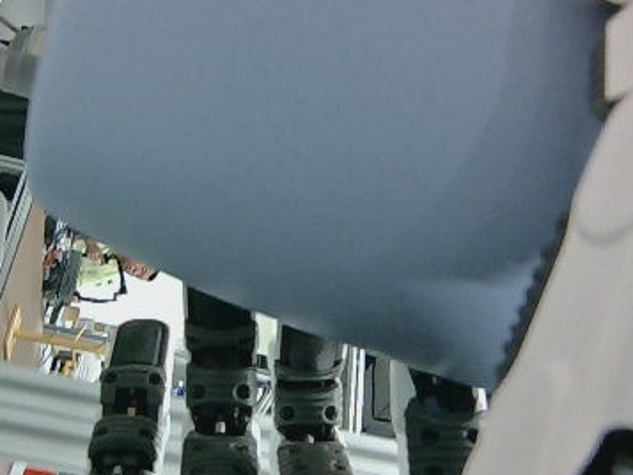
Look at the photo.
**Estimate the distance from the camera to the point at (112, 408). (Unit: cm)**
20.2

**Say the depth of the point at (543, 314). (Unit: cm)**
9.1

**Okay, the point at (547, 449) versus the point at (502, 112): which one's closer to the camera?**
point at (547, 449)

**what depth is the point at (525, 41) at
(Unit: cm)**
12.5

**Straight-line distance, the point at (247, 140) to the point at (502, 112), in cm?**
3.9

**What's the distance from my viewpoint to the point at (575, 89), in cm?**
12.3

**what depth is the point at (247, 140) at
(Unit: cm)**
13.0

